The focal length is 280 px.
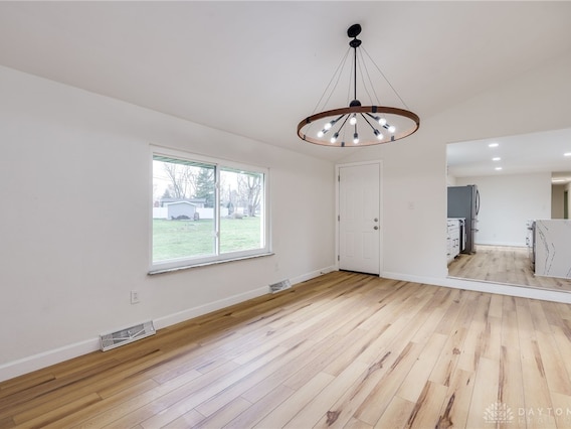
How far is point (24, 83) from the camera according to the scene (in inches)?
81.0

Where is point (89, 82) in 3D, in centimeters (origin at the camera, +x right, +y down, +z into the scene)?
(-167, -113, 229)

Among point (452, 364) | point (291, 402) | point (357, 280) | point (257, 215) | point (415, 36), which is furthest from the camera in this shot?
point (357, 280)

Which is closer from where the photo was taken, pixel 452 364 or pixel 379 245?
pixel 452 364

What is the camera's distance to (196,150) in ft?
10.7

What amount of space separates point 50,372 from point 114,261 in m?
0.93

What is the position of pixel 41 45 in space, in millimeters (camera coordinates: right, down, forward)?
(-1723, -1189, 1884)

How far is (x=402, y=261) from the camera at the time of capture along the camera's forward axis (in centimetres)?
503

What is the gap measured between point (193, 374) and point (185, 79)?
2.55 m

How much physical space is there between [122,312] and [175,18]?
101 inches

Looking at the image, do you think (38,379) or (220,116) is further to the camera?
(220,116)

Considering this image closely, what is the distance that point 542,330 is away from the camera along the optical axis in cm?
295

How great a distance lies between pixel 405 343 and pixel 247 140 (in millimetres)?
3079

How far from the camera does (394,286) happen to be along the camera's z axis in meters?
4.62

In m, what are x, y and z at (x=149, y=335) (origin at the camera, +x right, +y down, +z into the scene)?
(-1.35, 1.19, 2.68)

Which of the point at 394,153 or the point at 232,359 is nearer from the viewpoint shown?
the point at 232,359

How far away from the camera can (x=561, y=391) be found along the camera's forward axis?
6.37ft

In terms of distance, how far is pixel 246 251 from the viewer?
3979 millimetres

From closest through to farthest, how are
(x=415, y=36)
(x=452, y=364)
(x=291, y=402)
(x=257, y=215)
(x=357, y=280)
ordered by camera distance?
(x=291, y=402) < (x=452, y=364) < (x=415, y=36) < (x=257, y=215) < (x=357, y=280)

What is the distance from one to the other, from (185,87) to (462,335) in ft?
12.0

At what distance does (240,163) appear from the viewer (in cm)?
382

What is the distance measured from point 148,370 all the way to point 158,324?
2.55 ft

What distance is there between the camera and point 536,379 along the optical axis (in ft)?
6.84
